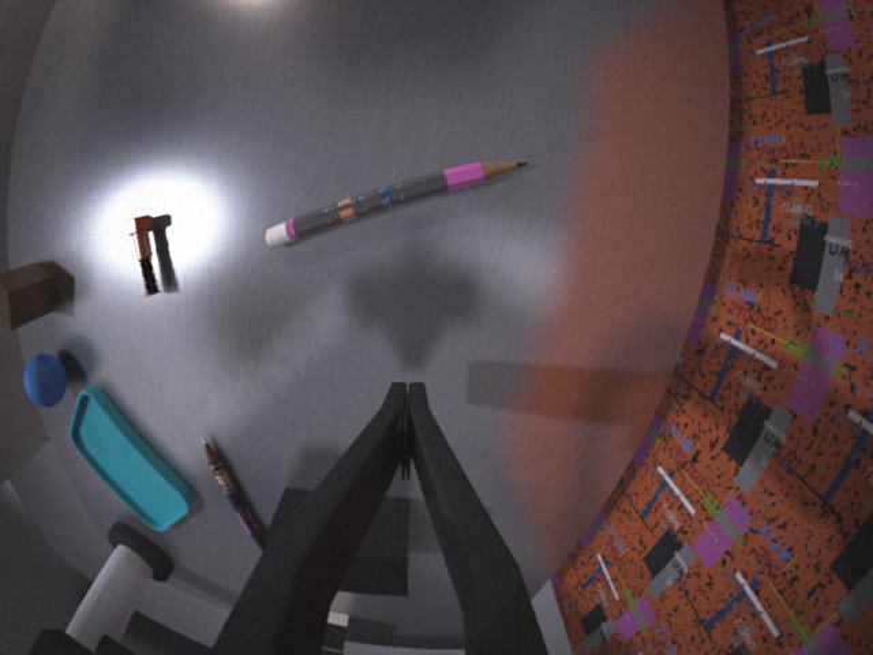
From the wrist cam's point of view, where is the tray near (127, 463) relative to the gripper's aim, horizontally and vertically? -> It needs 241 millimetres left and 89 millimetres down.
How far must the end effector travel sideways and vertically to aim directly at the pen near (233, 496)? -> Move 125 millimetres left and 91 millimetres down.
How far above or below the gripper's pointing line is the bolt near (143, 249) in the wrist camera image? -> Go 71 millimetres up.
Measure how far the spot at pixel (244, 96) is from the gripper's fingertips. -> Roughly 161 millimetres.
